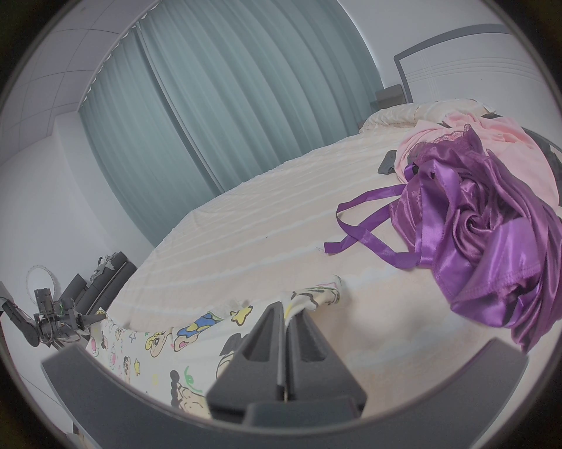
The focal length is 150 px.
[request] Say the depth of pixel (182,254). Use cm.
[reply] Roughly 44.4 cm
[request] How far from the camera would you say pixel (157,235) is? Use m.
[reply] Roughly 1.771 m
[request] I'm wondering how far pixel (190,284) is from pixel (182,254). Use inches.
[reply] Roughly 8.3 in
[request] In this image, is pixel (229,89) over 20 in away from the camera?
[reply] Yes
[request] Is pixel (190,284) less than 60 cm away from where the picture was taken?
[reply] Yes
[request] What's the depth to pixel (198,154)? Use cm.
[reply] Roughly 120.9 cm
